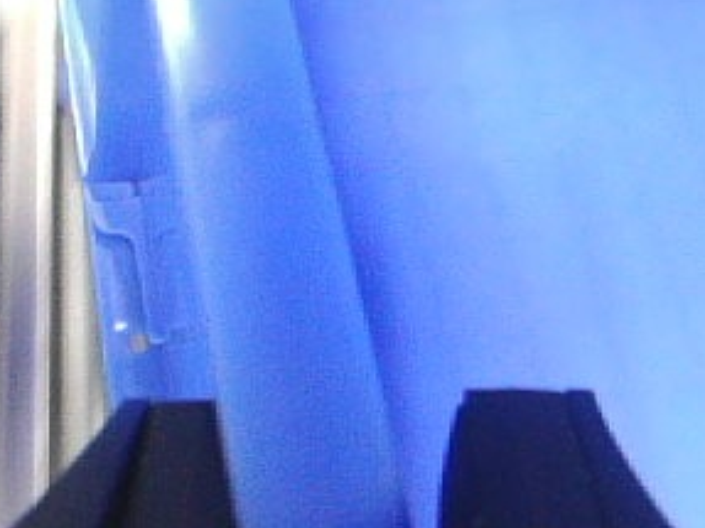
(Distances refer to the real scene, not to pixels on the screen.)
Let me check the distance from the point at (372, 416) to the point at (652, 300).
Estimated: 0.193 metres.

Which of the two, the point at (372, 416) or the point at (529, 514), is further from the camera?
The point at (372, 416) is further.

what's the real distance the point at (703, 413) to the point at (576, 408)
Around 0.195 metres.

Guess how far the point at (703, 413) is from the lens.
Close to 0.286 metres.

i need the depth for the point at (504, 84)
Estimated at 0.310 metres.

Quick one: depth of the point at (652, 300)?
It's roughly 0.295 metres from the lens.

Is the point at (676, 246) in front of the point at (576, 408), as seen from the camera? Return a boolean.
False

